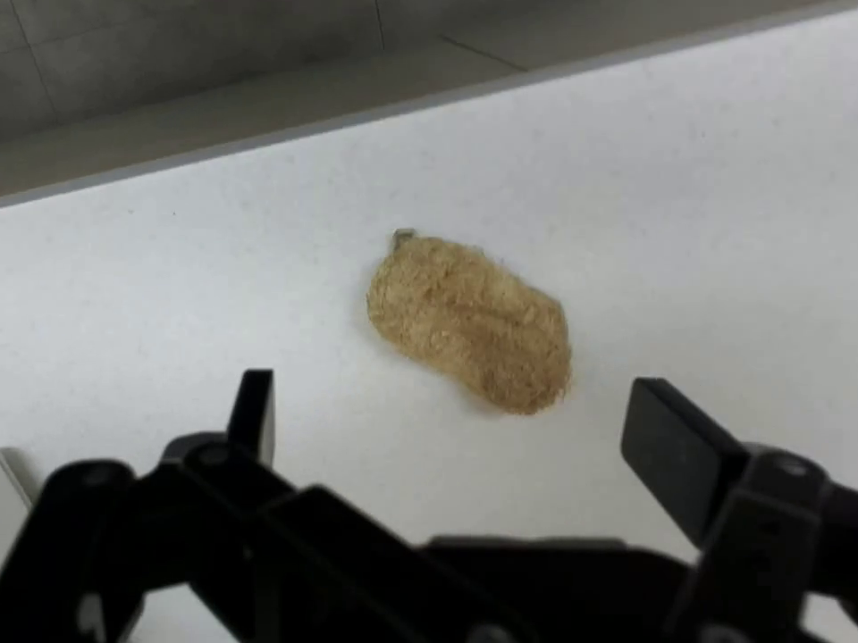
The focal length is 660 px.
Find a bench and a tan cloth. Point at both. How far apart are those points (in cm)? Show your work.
Bench: pixel (113, 312), depth: about 39.0 cm
Tan cloth: pixel (471, 325), depth: about 37.1 cm
Difference in the image plane: about 20.9 cm
Depth difference = 39.0 - 37.1 = 1.9 cm
Distance = sqrt(difference in the image plane^2 + depth difference^2) = sqrt(20.9^2 + 1.9^2) = 21.0 cm
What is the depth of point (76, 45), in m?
1.162
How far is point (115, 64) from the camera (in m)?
1.174
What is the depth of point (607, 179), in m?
0.344
